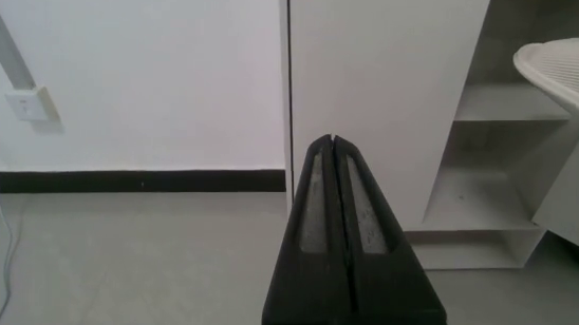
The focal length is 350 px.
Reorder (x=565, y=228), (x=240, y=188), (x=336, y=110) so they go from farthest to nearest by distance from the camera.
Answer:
(x=240, y=188)
(x=565, y=228)
(x=336, y=110)

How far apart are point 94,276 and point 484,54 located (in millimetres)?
1041

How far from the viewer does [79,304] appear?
0.77 m

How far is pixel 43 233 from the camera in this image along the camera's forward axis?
0.90 m

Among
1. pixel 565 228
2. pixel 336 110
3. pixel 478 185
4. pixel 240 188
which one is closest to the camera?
pixel 336 110

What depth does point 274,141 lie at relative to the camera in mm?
917

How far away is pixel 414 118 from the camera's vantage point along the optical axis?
0.55m

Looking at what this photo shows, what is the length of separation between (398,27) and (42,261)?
36.85 inches

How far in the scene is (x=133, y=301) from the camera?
30.25 inches

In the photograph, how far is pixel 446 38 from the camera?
47.3cm

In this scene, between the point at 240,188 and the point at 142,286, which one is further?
the point at 240,188

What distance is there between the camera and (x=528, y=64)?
15.77 inches

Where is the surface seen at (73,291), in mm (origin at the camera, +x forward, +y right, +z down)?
(789, -486, 292)

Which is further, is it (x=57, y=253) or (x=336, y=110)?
(x=57, y=253)

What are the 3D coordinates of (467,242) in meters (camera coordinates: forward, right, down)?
(0.840, 0.446, 0.200)

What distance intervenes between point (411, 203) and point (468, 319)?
0.31 meters

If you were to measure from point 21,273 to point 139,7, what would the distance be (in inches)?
26.37

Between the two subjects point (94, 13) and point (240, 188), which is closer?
point (94, 13)

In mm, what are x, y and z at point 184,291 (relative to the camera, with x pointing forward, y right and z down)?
(781, -236, 291)

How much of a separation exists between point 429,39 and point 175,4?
1.729 feet

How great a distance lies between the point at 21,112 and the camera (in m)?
0.84

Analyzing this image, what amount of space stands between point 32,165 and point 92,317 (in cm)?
48.0

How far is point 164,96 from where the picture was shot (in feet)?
2.76
